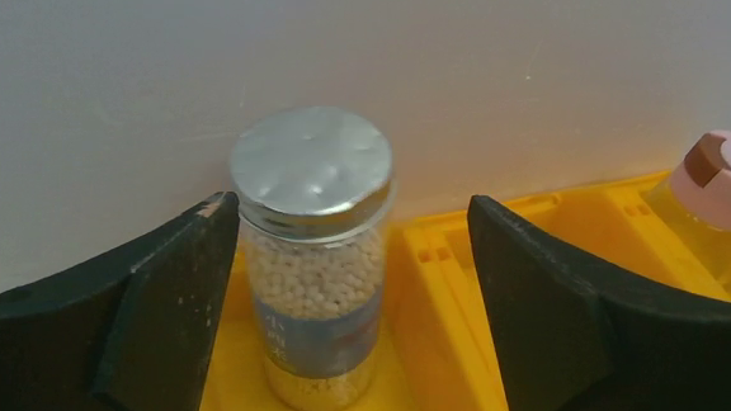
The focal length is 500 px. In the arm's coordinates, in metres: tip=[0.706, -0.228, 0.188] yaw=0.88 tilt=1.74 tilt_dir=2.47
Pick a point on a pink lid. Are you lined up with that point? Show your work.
Pink lid: pixel (724, 179)
Where the gripper would land if it went straight down: (343, 266)
Error right in the picture ≈ 0.196 m
Error up in the picture ≈ 0.080 m
Picture right, in the arm's axes = (cos(yaw), sin(yaw)) = (cos(0.88), sin(0.88)) = (0.637, 0.771)
Picture up, in the arm's axes = (-sin(yaw), cos(yaw)) = (-0.771, 0.637)
Move = error right × picture right + error up × picture up = 0.196 × (0.637, 0.771) + 0.080 × (-0.771, 0.637) = (0.063, 0.202) m
Goal = tip + move = (0.706, -0.228) + (0.063, 0.202) = (0.769, -0.026) m
Distance to move = √(0.063² + 0.202²) = 0.212 m
Lined up (within 0.02 m)? 0.212 ≥ 0.02, so no
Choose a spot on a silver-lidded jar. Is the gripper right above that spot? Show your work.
Silver-lidded jar: pixel (311, 166)
Where the gripper would land if it went straight down: (343, 266)
Error right in the picture ≈ -0.013 m
Error up in the picture ≈ 0.022 m
Picture right, in the arm's axes = (cos(yaw), sin(yaw)) = (cos(0.88), sin(0.88)) = (0.637, 0.771)
Picture up, in the arm's axes = (-sin(yaw), cos(yaw)) = (-0.771, 0.637)
Move = error right × picture right + error up × picture up = -0.013 × (0.637, 0.771) + 0.022 × (-0.771, 0.637) = (-0.025, 0.004) m
Goal = tip + move = (0.706, -0.228) + (-0.025, 0.004) = (0.681, -0.224) m
Distance to move = √((-0.025)² + 0.004²) = 0.025 m
Lined up (within 0.02 m)? 0.025 ≥ 0.02, so no
